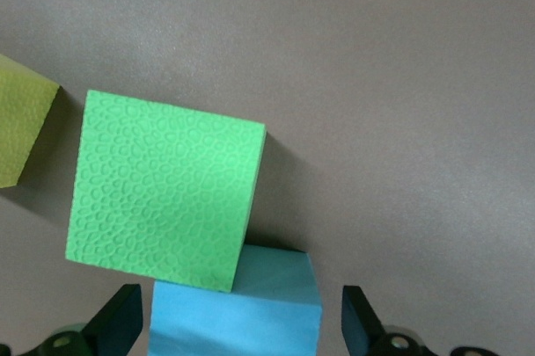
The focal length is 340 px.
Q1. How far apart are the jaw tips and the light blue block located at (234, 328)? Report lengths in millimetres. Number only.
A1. 45

